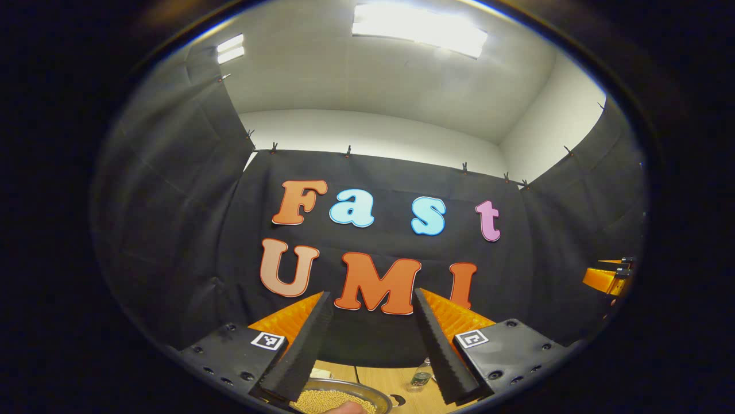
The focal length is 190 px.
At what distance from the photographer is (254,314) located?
63.4 centimetres

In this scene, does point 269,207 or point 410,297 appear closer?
point 410,297

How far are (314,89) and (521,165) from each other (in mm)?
2787

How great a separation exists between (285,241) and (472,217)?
3.148 feet

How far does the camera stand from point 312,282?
71.5cm

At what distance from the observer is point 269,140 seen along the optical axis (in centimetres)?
180.0

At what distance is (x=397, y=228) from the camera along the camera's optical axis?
0.828 m

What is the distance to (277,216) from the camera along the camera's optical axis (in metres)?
0.868

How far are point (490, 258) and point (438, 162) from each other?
4.457 feet

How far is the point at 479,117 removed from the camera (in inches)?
71.61

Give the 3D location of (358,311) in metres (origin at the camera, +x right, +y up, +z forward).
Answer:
(-0.041, -0.496, 0.657)

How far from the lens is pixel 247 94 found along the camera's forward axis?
1.639 metres

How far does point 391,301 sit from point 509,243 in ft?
2.321

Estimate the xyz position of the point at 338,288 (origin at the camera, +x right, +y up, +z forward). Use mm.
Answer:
(-124, -389, 701)

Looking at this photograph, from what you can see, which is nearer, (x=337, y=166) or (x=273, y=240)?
(x=273, y=240)

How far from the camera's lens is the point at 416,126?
201.3 centimetres

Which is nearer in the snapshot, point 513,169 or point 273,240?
point 273,240

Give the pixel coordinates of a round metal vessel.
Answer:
[345, 393]
